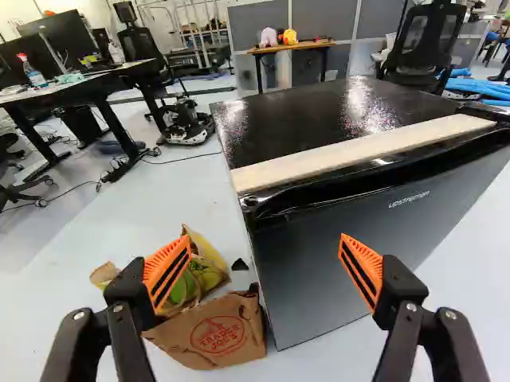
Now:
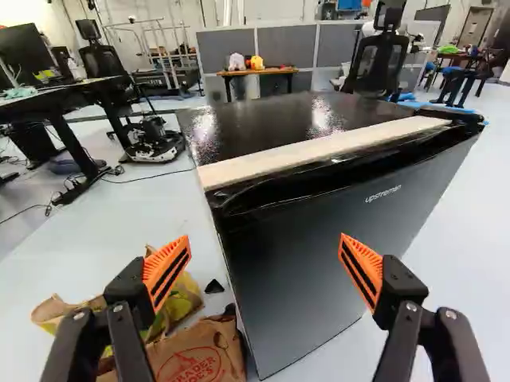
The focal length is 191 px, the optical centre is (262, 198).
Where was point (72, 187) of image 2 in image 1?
[117, 166]
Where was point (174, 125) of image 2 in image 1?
[204, 108]
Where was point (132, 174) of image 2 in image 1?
[168, 156]
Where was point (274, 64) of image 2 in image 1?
[308, 37]
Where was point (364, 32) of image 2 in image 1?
[414, 0]
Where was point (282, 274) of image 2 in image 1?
[302, 266]
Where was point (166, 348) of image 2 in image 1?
[198, 314]
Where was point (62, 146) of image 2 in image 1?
[106, 127]
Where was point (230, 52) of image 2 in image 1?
[262, 27]
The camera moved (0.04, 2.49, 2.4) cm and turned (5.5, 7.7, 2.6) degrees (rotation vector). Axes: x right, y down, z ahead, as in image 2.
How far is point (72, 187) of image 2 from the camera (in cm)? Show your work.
Match in image 1: (117, 166)
Lens distortion: small
Corrected for the turn = (117, 166) rotated by (-5.5, -7.7, -2.6) degrees = (72, 190)
Shift in y = 190 - 187 = 3 px, too small to triangulate
Depth ≈ 153.2 cm
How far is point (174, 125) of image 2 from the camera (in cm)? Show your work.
Match in image 1: (204, 108)
Lens distortion: small
Corrected for the turn = (204, 108) rotated by (-5.5, -7.7, -2.6) degrees = (174, 129)
Shift in y = 129 - 125 = 4 px, too small to triangulate
Depth ≈ 297.6 cm
